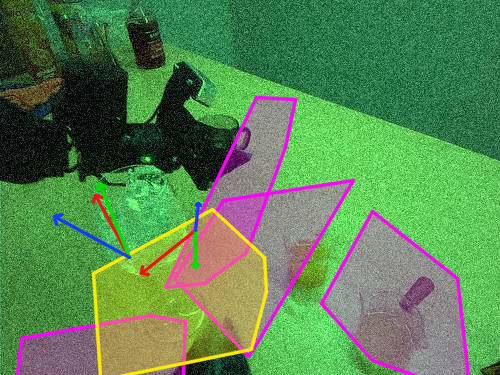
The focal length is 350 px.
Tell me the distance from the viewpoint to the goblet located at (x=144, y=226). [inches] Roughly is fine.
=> 12 inches
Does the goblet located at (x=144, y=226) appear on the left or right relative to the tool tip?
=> Left
